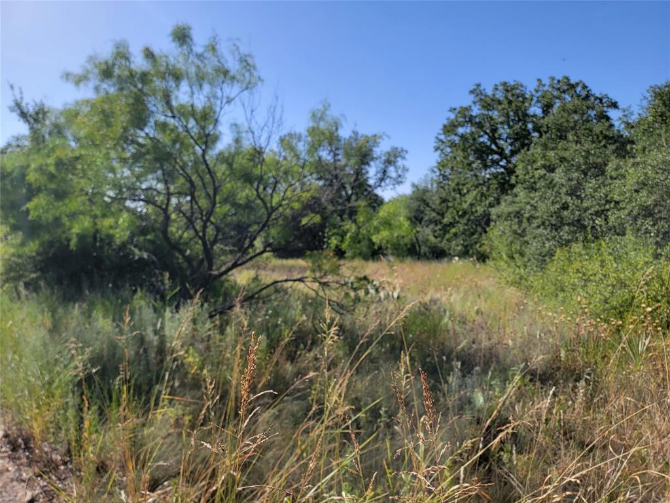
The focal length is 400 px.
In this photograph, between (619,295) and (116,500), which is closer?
(116,500)

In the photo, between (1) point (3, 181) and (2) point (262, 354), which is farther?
(1) point (3, 181)

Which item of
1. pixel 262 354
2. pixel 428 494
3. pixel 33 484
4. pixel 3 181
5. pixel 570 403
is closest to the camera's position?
pixel 428 494

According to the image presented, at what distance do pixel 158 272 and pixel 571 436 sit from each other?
16.4 ft

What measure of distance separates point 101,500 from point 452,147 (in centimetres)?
1535

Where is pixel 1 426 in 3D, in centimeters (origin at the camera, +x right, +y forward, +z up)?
(-190, 227, -100)

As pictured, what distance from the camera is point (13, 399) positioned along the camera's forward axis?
2.26 m

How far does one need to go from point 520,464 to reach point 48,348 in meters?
2.91

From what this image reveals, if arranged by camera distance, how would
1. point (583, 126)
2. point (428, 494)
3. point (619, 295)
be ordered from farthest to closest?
point (583, 126) → point (619, 295) → point (428, 494)

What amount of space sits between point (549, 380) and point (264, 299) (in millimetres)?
3069

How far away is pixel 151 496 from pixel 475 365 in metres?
2.85

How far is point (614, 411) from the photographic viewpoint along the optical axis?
81.5 inches

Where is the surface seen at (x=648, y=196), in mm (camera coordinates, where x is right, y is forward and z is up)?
(3501, 4457, 610)

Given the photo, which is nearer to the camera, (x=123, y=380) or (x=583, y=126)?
(x=123, y=380)

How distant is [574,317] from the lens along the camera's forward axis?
3889 millimetres

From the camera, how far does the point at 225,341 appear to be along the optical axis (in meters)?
3.24

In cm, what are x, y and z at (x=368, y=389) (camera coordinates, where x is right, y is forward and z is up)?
(24, 285, -98)

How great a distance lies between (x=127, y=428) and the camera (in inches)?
73.0

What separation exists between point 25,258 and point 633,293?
7.94 m

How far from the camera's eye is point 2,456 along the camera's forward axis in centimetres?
206

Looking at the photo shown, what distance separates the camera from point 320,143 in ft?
15.5

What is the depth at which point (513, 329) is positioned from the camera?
13.5 feet

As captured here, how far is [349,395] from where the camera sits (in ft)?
8.67
